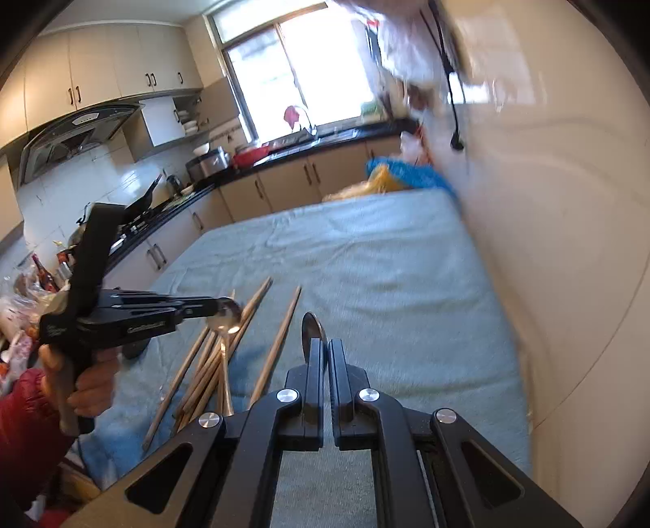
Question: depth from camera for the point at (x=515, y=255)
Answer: About 34.2 cm.

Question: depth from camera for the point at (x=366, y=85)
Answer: About 150.0 cm.

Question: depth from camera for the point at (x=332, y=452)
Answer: About 15.6 cm.

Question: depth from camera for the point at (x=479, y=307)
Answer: About 22.3 cm.

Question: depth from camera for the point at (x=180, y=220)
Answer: About 131.9 cm.

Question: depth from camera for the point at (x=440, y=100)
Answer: About 56.5 cm.

